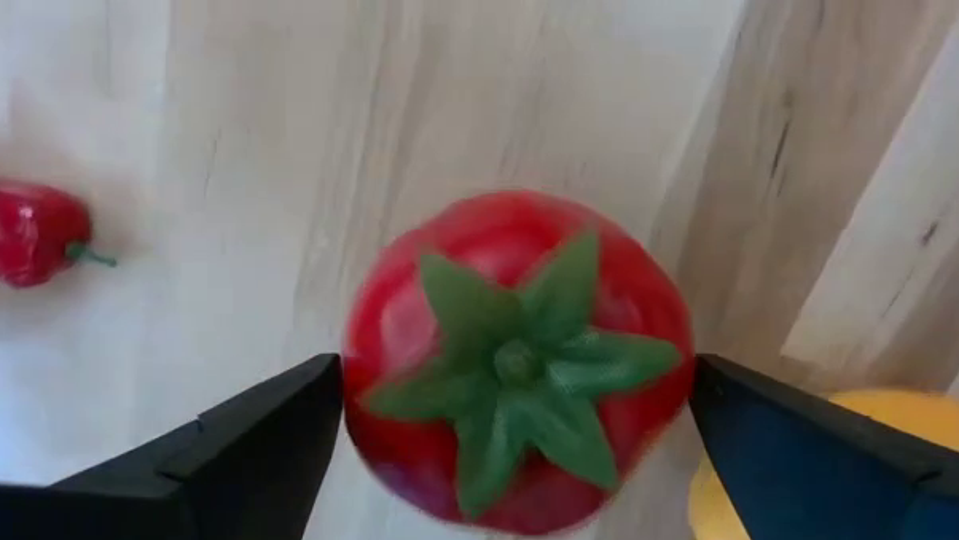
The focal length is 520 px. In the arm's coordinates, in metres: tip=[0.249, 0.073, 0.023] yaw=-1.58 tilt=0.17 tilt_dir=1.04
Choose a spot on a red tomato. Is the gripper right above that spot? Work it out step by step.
Red tomato: pixel (516, 362)
Where the gripper would land: (522, 380)
Offset right in the image ~ 0.001 m
Offset up in the image ~ 0.018 m
Image right, in the arm's axes = (cos(yaw), sin(yaw)) = (cos(-1.58), sin(-1.58)) = (-0.009, -1.000)
Image up, in the arm's axes = (-sin(yaw), cos(yaw)) = (1.000, -0.009)
Move = offset right * image right + offset up * image up = 0.001 * (-0.009, -1.000) + 0.018 * (1.000, -0.009) = (0.018, -0.001) m
Target = tip + move = (0.249, 0.073) + (0.018, -0.001) = (0.267, 0.072) m
Length of the move = sqrt(0.018**2 + (-0.001)**2) = 0.018 m
Lined up (within 0.02 m)? 0.018 < 0.02, so yes
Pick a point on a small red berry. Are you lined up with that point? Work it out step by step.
Small red berry: pixel (21, 231)
Where the gripper would land: (522, 380)
Offset right in the image ~ -0.127 m
Offset up in the image ~ 0.028 m
Image right, in the arm's axes = (cos(yaw), sin(yaw)) = (cos(-1.58), sin(-1.58)) = (-0.009, -1.000)
Image up, in the arm's axes = (-sin(yaw), cos(yaw)) = (1.000, -0.009)
Move = offset right * image right + offset up * image up = -0.127 * (-0.009, -1.000) + 0.028 * (1.000, -0.009) = (0.029, 0.127) m
Target = tip + move = (0.249, 0.073) + (0.029, 0.127) = (0.278, 0.200) m
Length of the move = sqrt(0.029**2 + 0.127**2) = 0.130 m
Lined up (within 0.02 m)? 0.130 >= 0.02, so no
